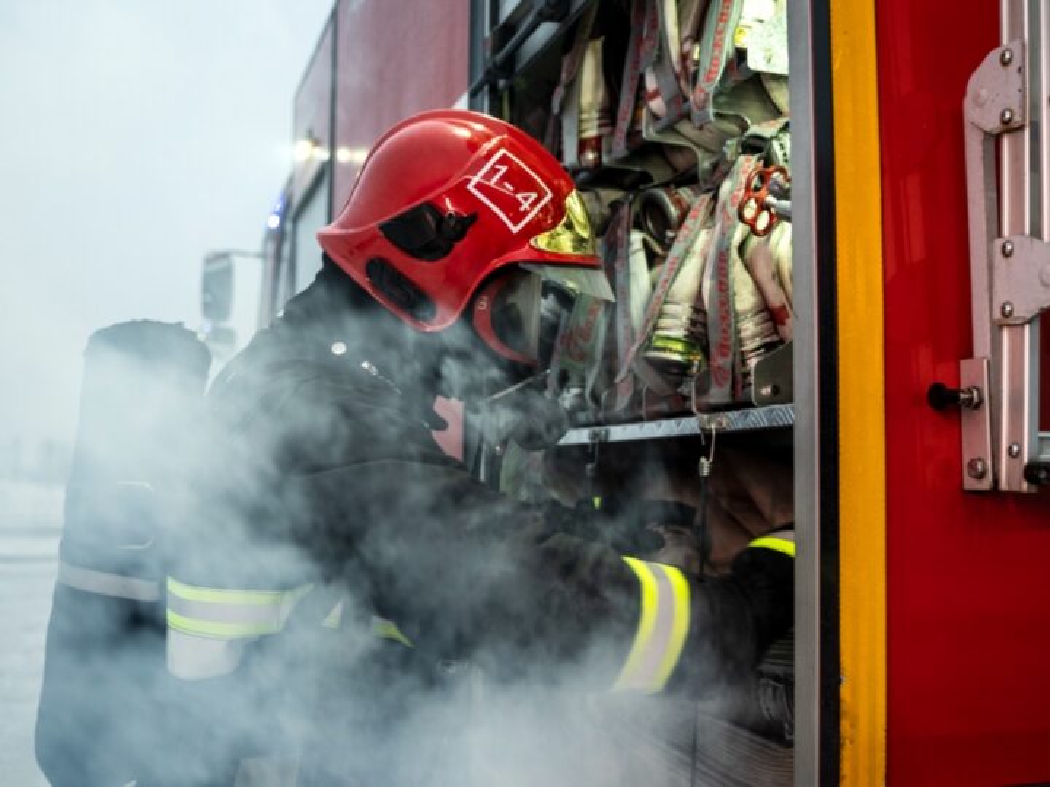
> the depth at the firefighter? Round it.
1.4 metres
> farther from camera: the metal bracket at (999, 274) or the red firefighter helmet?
the red firefighter helmet
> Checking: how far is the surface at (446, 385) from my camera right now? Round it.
1.7 metres
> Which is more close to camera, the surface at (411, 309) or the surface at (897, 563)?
the surface at (897, 563)
